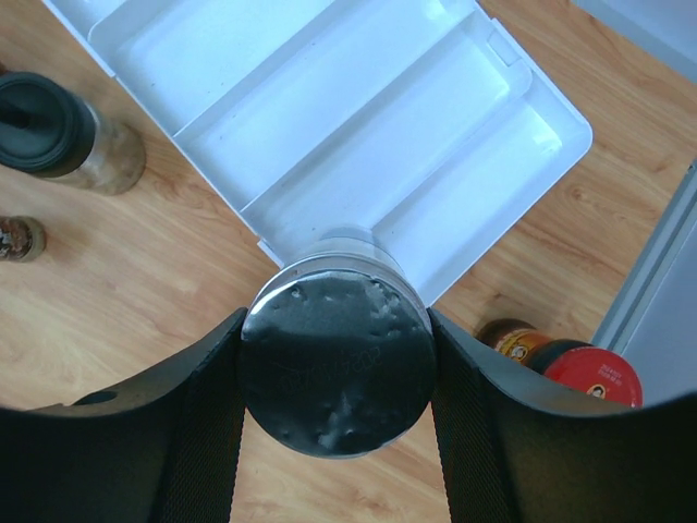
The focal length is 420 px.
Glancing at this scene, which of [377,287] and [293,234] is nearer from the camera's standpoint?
[377,287]

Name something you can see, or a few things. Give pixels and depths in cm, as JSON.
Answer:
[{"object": "silver-lidded shaker", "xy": [335, 365], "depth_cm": 11.0}]

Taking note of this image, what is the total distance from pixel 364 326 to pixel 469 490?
0.043m

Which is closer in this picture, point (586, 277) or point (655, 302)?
point (586, 277)

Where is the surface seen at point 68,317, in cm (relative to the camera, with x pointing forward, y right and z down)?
(36.8, -24.3, 5.1)

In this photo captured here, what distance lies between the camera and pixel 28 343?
366mm

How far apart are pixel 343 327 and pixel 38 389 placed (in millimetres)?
386

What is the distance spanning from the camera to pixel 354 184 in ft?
1.241

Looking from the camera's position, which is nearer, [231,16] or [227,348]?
[227,348]

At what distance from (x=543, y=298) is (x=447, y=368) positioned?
334 millimetres

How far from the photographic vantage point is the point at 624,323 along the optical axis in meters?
0.437

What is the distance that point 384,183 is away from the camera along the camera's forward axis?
380 mm

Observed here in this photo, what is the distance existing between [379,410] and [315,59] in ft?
1.118

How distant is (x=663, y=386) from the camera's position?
38.1cm

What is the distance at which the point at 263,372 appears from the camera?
11.1cm

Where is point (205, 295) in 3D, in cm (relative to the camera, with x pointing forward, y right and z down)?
(37.6, -12.3, 3.2)

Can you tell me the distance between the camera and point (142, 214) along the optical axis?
370 millimetres

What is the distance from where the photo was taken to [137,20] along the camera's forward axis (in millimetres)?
349
